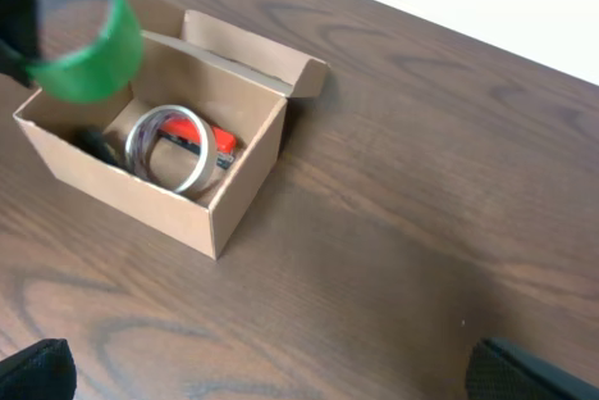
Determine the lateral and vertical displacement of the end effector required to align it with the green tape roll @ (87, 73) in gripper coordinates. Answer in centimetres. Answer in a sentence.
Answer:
To center the green tape roll @ (87, 73) on the tool axis, the gripper moves 12.1 cm left and 4.4 cm up.
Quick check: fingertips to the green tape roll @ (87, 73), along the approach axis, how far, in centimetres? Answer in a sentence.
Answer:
The along-axis distance from the fingertips to the green tape roll @ (87, 73) works out to 21.5 cm.
